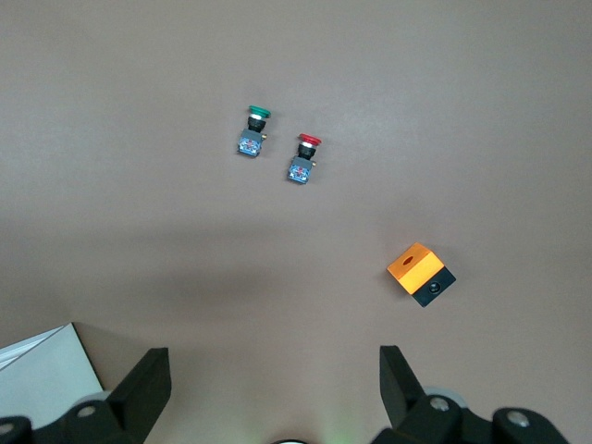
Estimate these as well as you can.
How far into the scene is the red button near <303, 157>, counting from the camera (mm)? Around 602 mm.
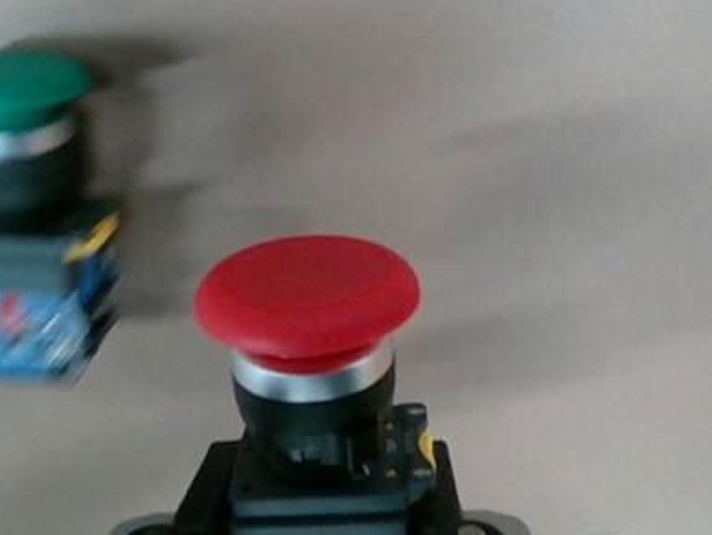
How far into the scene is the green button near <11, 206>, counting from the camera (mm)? Around 173 mm.
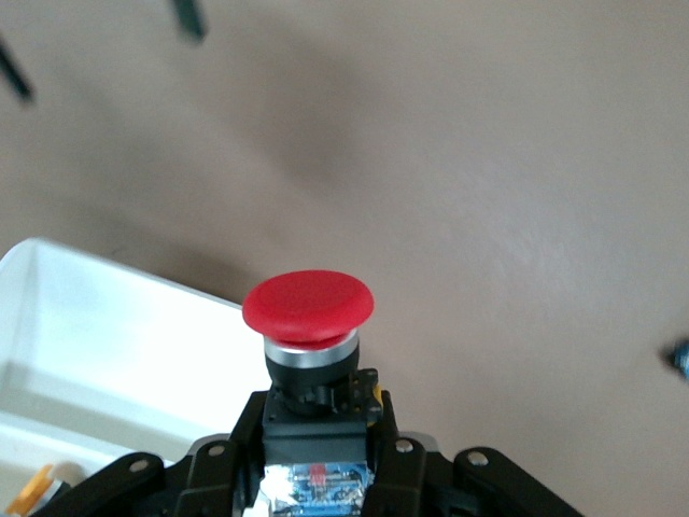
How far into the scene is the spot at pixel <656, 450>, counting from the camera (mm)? Around 539 mm.
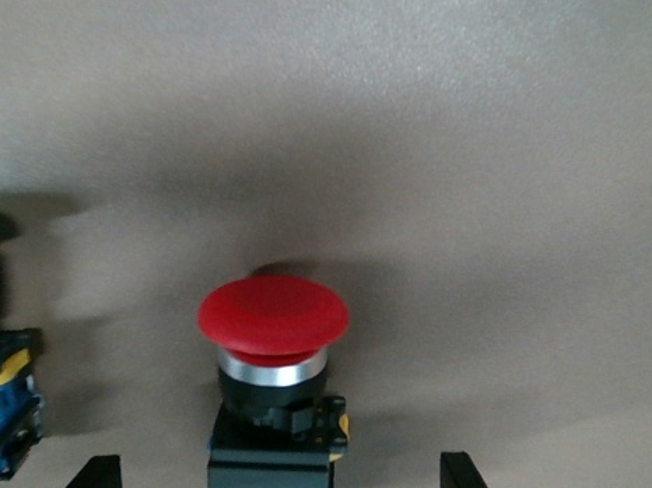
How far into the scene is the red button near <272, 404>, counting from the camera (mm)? Around 141 mm.
